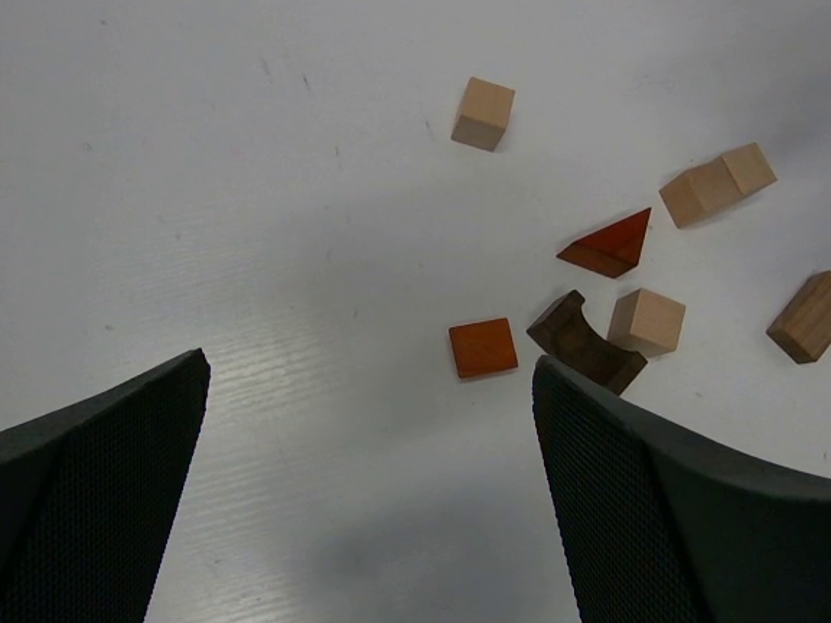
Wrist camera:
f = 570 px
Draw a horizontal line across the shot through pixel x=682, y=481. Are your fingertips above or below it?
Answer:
Above
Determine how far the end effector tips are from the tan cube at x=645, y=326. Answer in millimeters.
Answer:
Around 237 millimetres
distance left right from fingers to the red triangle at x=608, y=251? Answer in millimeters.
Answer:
Right: 135 millimetres
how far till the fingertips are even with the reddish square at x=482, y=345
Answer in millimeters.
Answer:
Around 106 millimetres
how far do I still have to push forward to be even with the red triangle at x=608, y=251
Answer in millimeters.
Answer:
Around 156 millimetres
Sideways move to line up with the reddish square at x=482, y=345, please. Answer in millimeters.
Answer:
Right: 58 millimetres
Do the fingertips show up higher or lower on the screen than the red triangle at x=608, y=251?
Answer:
Lower
